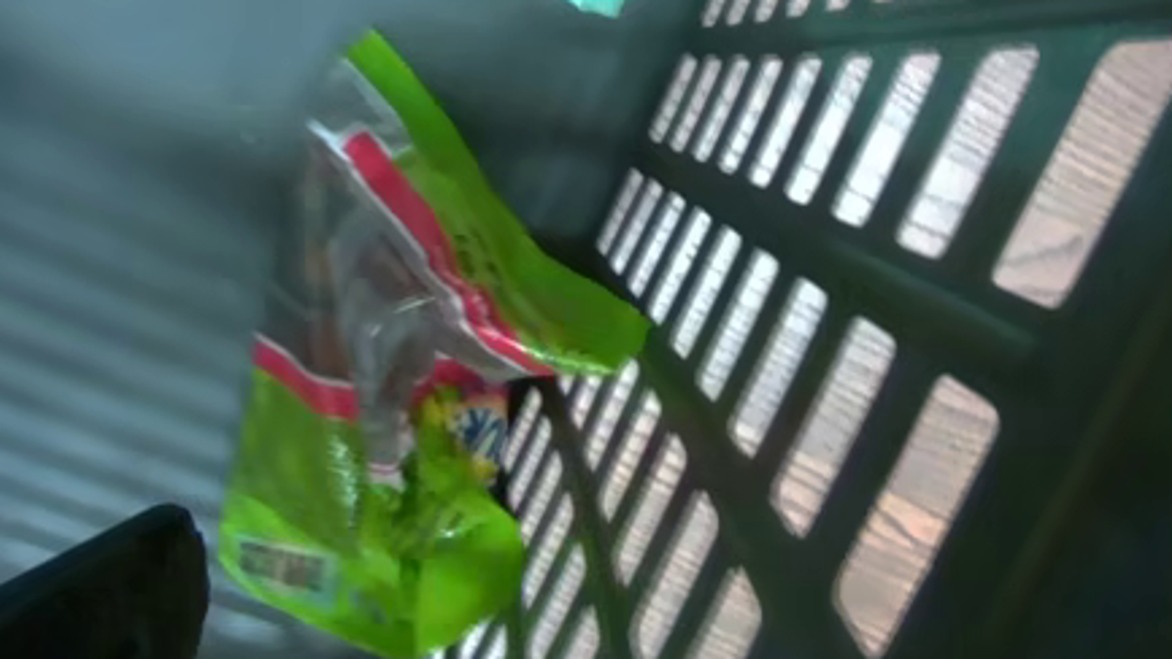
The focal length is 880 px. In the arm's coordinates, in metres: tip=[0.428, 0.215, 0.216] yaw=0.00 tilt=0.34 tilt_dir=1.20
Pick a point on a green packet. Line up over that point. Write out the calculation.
Green packet: at (425, 309)
Spot straight below the gripper: (592, 336)
Offset right in the picture ~ -0.039 m
Offset up in the picture ~ 0.002 m
Picture right, in the arm's axes = (cos(yaw), sin(yaw)) = (cos(0.00), sin(0.00)) = (1.000, 0.000)
Picture up, in the arm's axes = (-sin(yaw), cos(yaw)) = (0.000, 1.000)
Move = offset right * picture right + offset up * picture up = -0.039 * (1.000, 0.000) + 0.002 * (0.000, 1.000) = (-0.039, 0.002) m
Target = tip + move = (0.428, 0.215) + (-0.039, 0.002) = (0.389, 0.217) m
Distance to move = sqrt((-0.039)**2 + 0.002**2) = 0.039 m
Lined up before the move (within 0.02 m)? 0.039 >= 0.02, so no
